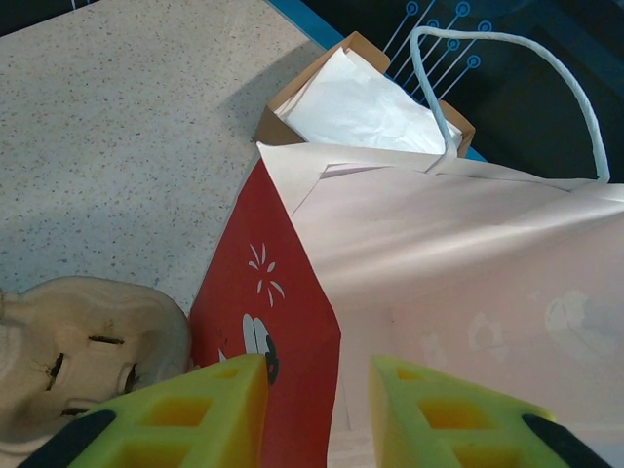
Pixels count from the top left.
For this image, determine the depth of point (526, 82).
About 488 millimetres
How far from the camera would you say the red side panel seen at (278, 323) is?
About 117 millimetres
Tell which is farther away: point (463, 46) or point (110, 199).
Point (463, 46)
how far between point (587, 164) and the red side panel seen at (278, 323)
About 565 millimetres
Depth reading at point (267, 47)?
About 505 millimetres
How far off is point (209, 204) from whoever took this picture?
About 380 millimetres
